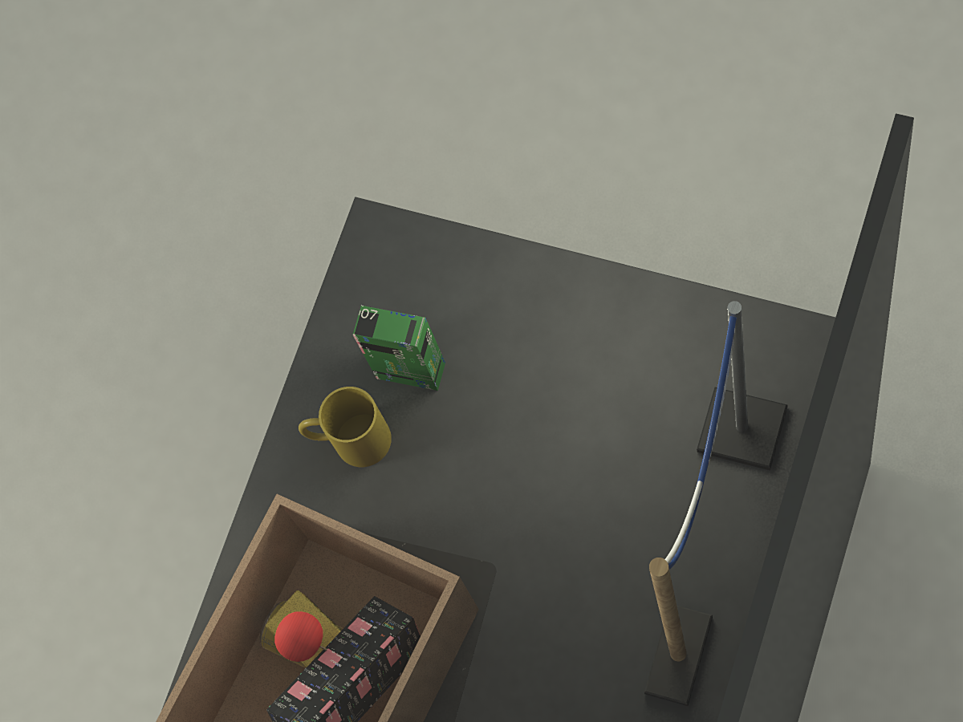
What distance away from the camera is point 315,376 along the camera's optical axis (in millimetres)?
2821

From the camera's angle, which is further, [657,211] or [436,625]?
[657,211]

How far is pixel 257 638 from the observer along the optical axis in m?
2.698

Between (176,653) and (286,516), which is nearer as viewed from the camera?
(286,516)

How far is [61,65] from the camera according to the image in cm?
378.9

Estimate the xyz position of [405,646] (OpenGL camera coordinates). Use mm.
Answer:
(-94, -356, -2560)

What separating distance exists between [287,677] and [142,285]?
1.134 metres

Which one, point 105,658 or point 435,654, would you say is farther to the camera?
point 105,658

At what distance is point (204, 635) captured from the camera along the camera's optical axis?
2535mm

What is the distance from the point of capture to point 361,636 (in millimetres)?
2546

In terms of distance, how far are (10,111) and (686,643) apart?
1.810 meters

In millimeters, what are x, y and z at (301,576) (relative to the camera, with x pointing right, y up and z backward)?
(-238, -285, -2720)

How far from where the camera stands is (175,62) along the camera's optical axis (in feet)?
12.326

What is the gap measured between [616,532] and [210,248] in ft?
3.976

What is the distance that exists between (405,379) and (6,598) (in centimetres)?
103.0

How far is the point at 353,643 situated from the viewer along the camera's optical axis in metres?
2.541

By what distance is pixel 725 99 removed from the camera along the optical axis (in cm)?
357.8
